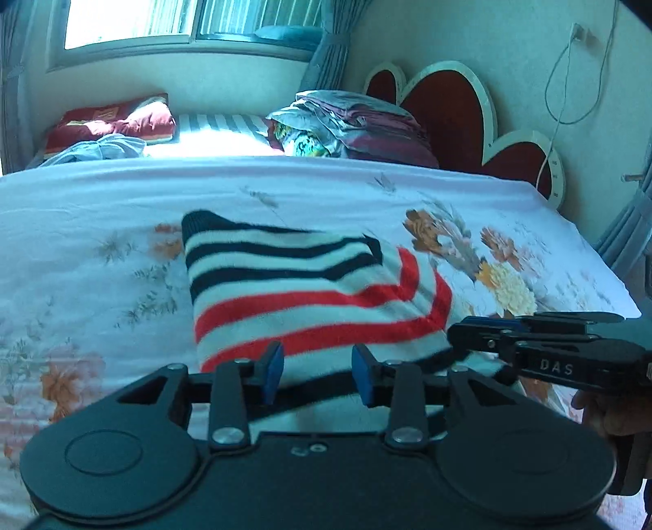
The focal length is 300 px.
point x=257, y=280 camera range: 9 in.
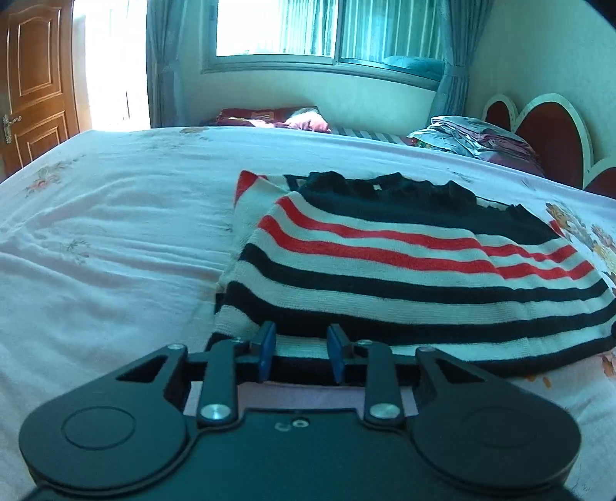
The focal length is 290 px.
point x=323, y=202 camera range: 11 in.
